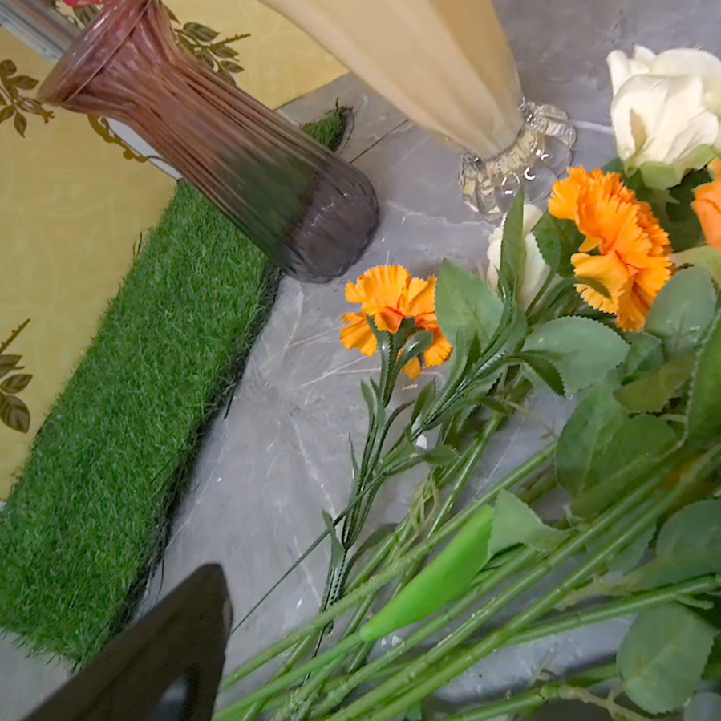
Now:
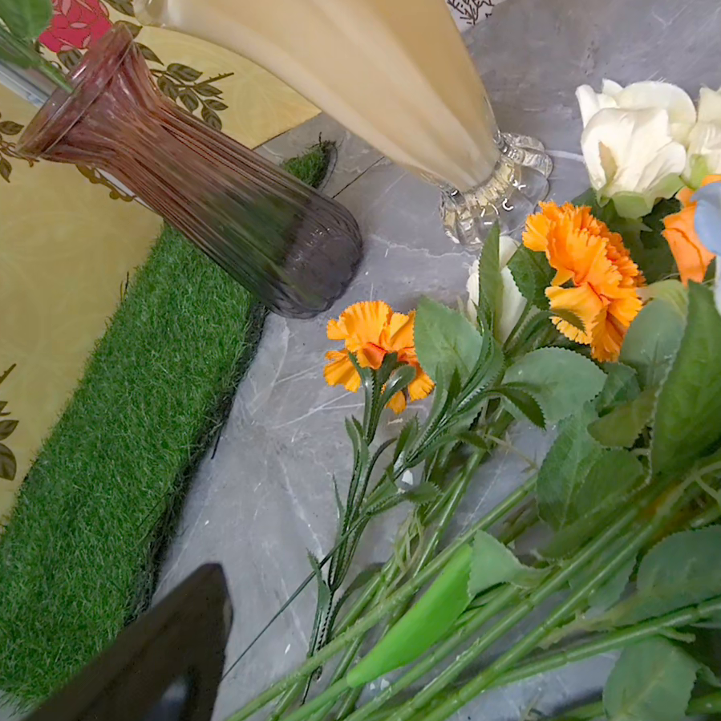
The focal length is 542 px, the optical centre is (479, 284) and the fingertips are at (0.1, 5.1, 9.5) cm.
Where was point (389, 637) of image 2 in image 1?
[402, 595]
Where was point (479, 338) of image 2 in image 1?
[501, 305]
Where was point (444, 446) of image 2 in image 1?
[462, 410]
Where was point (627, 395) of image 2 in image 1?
[651, 365]
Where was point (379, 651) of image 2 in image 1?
[392, 608]
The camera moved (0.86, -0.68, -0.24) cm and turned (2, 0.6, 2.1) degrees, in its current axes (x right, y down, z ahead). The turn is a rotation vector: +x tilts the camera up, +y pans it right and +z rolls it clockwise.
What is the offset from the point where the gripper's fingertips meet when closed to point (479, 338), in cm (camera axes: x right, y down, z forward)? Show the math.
Same point in image 1: (501, 305)
Lens distortion: small
With the camera's turn undone = (501, 305) rotated by (-2, -0.6, -2.1) degrees = (496, 323)
Shift in x = 496 - 479 = 17 px
Pixels from centre = 496 - 479 = 17 px
Depth = (focal length × move right - pixels from centre × move ahead) / shift = (542 × 0.86 - 17 × (-0.24)) / 17 = (466.12 - (-4.08)) / 17 = 470.2 / 17 = 27.7 cm
Right of the camera ≈ 0.0 cm
Down from the camera ≈ 2.6 cm
Offset = (right, down, depth) - fingertips = (0.0, 2.6, 27.7) - (0.1, 5.1, 9.5) = (-0.1, -2.5, 18.2) cm
Is that point where the fingertips would close? no
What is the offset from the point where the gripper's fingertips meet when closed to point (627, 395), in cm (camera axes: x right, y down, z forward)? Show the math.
Same point in image 1: (651, 365)
Lens distortion: small
With the camera's turn undone = (651, 365) rotated by (-2, -0.6, -2.1) degrees = (649, 378)
Shift in x = 649 - 627 = 22 px
Pixels from centre = 649 - 479 = 170 px
Depth = (focal length × move right - pixels from centre × move ahead) / shift = (542 × 0.86 - 170 × (-0.24)) / 22 = (466.12 - (-40.8)) / 22 = 506.92 / 22 = 23.0 cm
Right of the camera ≈ 6.3 cm
Down from the camera ≈ 4.4 cm
Offset = (right, down, depth) - fingertips = (6.3, 4.4, 23.0) - (0.1, 5.1, 9.5) = (6.2, -0.7, 13.5) cm
Is that point where the fingertips would close? no
